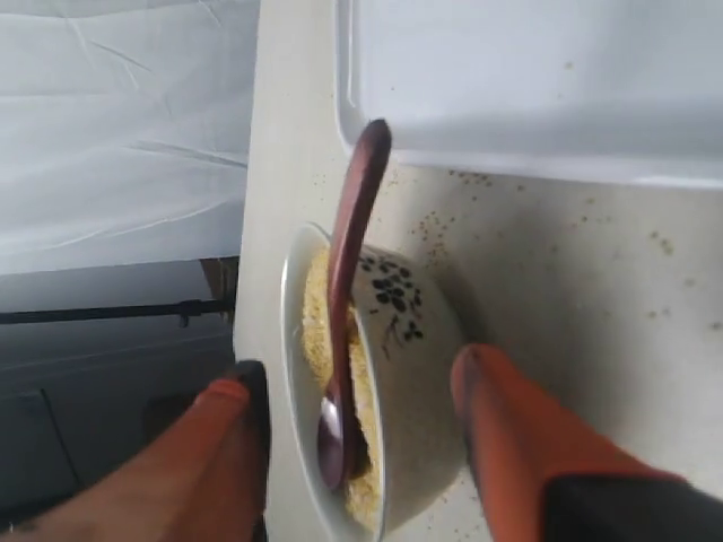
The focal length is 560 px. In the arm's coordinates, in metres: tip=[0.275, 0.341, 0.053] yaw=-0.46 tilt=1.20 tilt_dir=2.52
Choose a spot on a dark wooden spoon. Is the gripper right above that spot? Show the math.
Dark wooden spoon: at (340, 437)
Where the gripper would land: (622, 360)
Offset right in the picture ~ -0.090 m
Offset up in the picture ~ -0.064 m
Picture right, in the arm's axes = (cos(yaw), sin(yaw)) = (cos(-0.46), sin(-0.46)) = (0.896, -0.444)
Picture up, in the arm's axes = (-sin(yaw), cos(yaw)) = (0.444, 0.896)
Move = offset right * picture right + offset up * picture up = -0.090 * (0.896, -0.444) + (-0.064) * (0.444, 0.896) = (-0.109, -0.017) m
Goal = tip + move = (0.275, 0.341) + (-0.109, -0.017) = (0.166, 0.324) m
Length of the move = sqrt((-0.109)**2 + (-0.017)**2) = 0.110 m
Lined up (within 0.02 m)? 0.110 >= 0.02, so no
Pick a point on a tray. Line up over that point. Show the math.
Tray: at (601, 90)
Where the gripper would land: (622, 360)
Offset right in the picture ~ -0.015 m
Offset up in the picture ~ 0.068 m
Picture right, in the arm's axes = (cos(yaw), sin(yaw)) = (cos(-0.46), sin(-0.46)) = (0.896, -0.444)
Picture up, in the arm's axes = (-sin(yaw), cos(yaw)) = (0.444, 0.896)
Move = offset right * picture right + offset up * picture up = -0.015 * (0.896, -0.444) + 0.068 * (0.444, 0.896) = (0.017, 0.068) m
Goal = tip + move = (0.275, 0.341) + (0.017, 0.068) = (0.292, 0.409) m
Length of the move = sqrt(0.017**2 + 0.068**2) = 0.070 m
Lined up before the move (within 0.02 m)? 0.070 >= 0.02, so no
